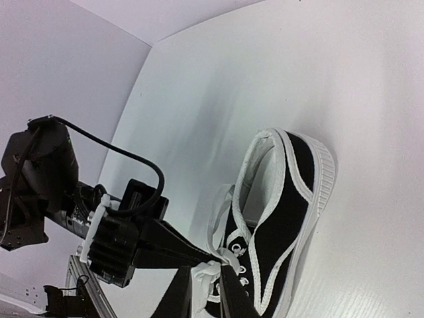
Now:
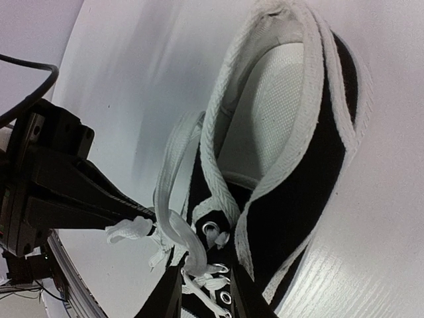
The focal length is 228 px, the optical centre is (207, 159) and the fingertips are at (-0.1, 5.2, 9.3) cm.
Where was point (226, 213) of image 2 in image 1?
[245, 238]
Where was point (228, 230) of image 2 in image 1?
[245, 247]
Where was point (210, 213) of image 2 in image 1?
[236, 238]
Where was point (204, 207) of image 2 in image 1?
[233, 235]
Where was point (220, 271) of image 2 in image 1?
[241, 272]
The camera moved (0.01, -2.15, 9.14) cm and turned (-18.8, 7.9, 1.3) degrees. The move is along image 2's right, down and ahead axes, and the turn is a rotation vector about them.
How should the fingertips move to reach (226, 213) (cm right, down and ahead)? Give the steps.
In image 1: (245, 238)
Lens distortion: too large to triangulate
Depth by eye ≈ 10.3 cm
Right of the camera = (x - centre x) * depth / focal length = (226 - 207) * 10.3 / 228 = 0.9 cm
Down from the camera = (y - centre y) * depth / focal length = (213 - 159) * 10.3 / 228 = 2.4 cm
From the fingertips = (right, down, depth) - fingertips = (0.9, 2.4, 10.3) - (-0.1, 5.2, 9.3) = (1.0, -2.8, 1.0) cm
Would the fingertips close on that exact spot? no
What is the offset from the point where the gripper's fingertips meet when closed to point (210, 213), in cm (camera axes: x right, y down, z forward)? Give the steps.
In image 1: (236, 238)
Lens distortion: too large to triangulate
Depth by eye ≈ 10.4 cm
Right of the camera = (x - centre x) * depth / focal length = (210 - 207) * 10.4 / 228 = 0.1 cm
Down from the camera = (y - centre y) * depth / focal length = (213 - 159) * 10.4 / 228 = 2.5 cm
From the fingertips = (right, down, depth) - fingertips = (0.1, 2.5, 10.4) - (-0.1, 5.2, 9.3) = (0.2, -2.7, 1.1) cm
Would the fingertips close on that exact spot? no
